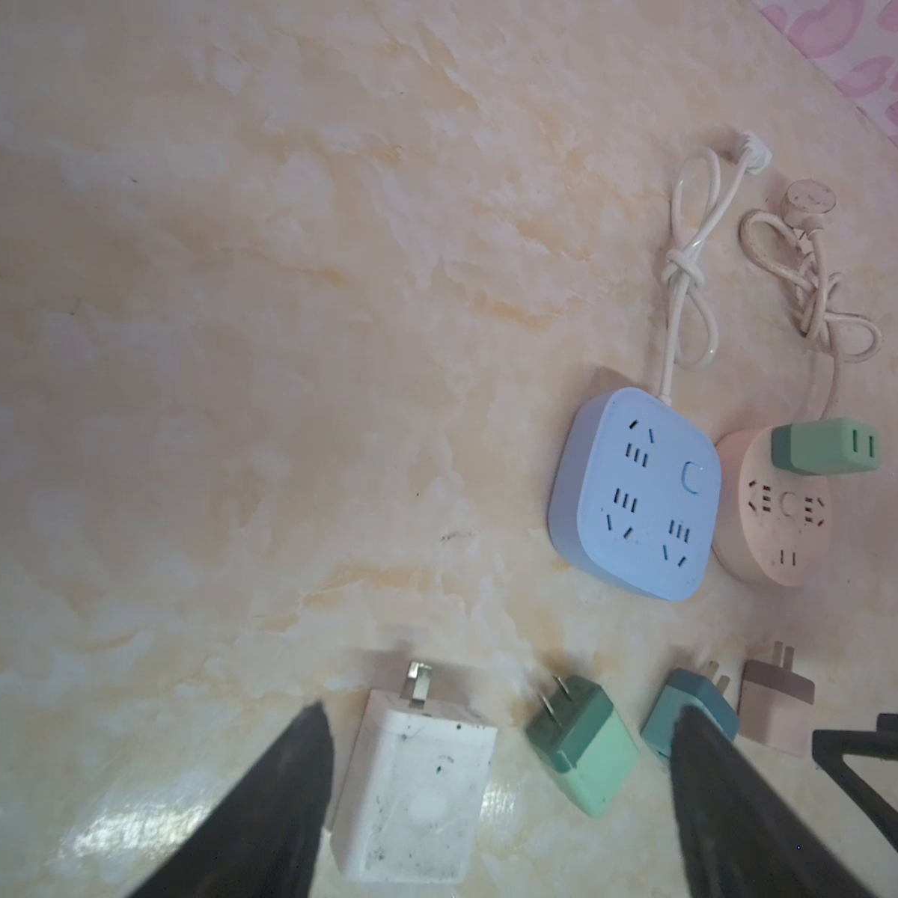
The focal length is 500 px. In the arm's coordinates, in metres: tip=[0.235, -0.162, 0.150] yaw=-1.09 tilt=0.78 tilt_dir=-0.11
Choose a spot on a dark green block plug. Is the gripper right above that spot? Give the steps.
Dark green block plug: pixel (824, 447)
Going straight down, the gripper lands at: (330, 624)
Error right in the image ≈ 0.272 m
Error up in the image ≈ 0.083 m
Image right, in the arm's axes = (cos(yaw), sin(yaw)) = (cos(-1.09), sin(-1.09)) = (0.462, -0.887)
Image up, in the arm's axes = (-sin(yaw), cos(yaw)) = (0.887, 0.462)
Move = error right * image right + error up * image up = 0.272 * (0.462, -0.887) + 0.083 * (0.887, 0.462) = (0.199, -0.203) m
Target = tip + move = (0.235, -0.162) + (0.199, -0.203) = (0.434, -0.365) m
Length of the move = sqrt(0.199^2 + (-0.203)^2) = 0.284 m
Lined up (within 0.02 m)? 0.284 >= 0.02, so no
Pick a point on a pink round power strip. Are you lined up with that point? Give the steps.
Pink round power strip: pixel (774, 513)
Going straight down, the gripper lands at: (330, 624)
Error right in the image ≈ 0.273 m
Error up in the image ≈ 0.047 m
Image right, in the arm's axes = (cos(yaw), sin(yaw)) = (cos(-1.09), sin(-1.09)) = (0.462, -0.887)
Image up, in the arm's axes = (-sin(yaw), cos(yaw)) = (0.887, 0.462)
Move = error right * image right + error up * image up = 0.273 * (0.462, -0.887) + 0.047 * (0.887, 0.462) = (0.168, -0.220) m
Target = tip + move = (0.235, -0.162) + (0.168, -0.220) = (0.403, -0.382) m
Length of the move = sqrt(0.168^2 + (-0.220)^2) = 0.277 m
Lined up (within 0.02 m)? 0.277 >= 0.02, so no
